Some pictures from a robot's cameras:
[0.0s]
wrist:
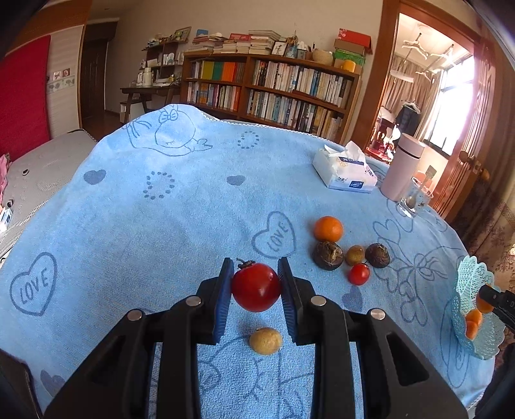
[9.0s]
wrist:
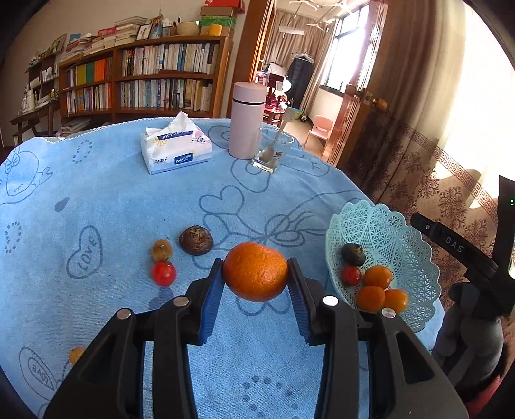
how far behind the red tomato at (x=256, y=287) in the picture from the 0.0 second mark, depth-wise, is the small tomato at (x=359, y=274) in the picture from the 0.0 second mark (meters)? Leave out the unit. 0.100
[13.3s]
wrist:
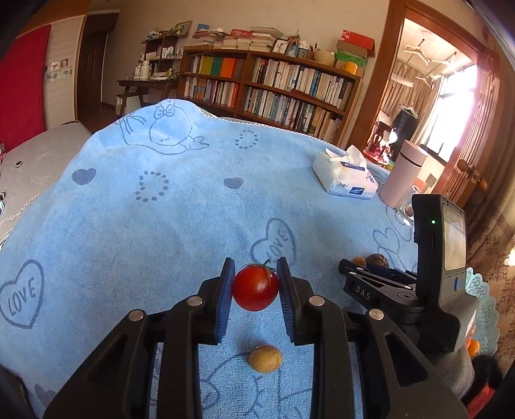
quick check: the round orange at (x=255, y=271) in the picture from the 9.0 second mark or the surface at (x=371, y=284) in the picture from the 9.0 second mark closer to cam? round orange at (x=255, y=271) in the picture from the 9.0 second mark
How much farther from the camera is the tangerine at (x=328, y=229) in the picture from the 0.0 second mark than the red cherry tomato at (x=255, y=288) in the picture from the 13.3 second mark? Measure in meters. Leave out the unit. 0.135
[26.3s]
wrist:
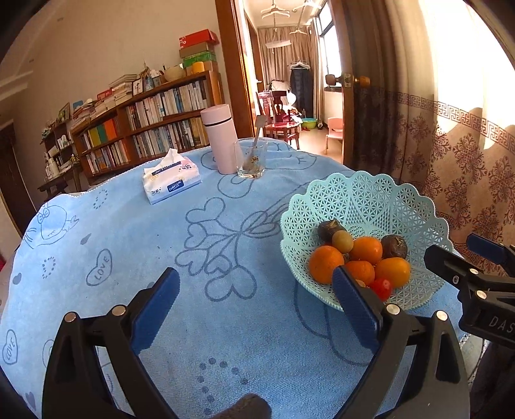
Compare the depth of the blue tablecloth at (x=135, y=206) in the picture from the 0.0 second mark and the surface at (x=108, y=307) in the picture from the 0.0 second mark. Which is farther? blue tablecloth at (x=135, y=206) in the picture from the 0.0 second mark
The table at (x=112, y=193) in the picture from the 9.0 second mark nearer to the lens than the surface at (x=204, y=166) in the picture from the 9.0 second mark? Yes
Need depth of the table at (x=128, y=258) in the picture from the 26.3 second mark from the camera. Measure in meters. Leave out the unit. 0.265
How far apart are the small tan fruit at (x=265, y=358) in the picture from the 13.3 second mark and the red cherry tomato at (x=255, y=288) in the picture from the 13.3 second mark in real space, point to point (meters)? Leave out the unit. 0.070
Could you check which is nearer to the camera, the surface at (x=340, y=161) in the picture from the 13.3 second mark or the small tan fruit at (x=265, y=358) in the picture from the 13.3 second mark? small tan fruit at (x=265, y=358) in the picture from the 13.3 second mark
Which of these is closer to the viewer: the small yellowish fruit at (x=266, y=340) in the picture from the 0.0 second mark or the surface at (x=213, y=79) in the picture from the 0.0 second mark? small yellowish fruit at (x=266, y=340) in the picture from the 0.0 second mark
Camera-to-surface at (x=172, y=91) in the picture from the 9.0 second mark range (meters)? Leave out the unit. 1.057
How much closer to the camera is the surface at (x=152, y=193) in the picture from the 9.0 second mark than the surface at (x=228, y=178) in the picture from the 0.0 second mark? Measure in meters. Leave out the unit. 0.044
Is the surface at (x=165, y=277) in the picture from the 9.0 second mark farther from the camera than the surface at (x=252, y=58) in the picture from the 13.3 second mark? No
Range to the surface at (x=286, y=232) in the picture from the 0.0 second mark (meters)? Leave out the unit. 0.260
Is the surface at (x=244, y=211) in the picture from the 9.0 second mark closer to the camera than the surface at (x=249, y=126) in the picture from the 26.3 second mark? Yes
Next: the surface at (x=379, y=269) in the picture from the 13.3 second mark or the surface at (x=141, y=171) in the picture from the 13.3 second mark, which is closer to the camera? surface at (x=379, y=269) in the picture from the 13.3 second mark
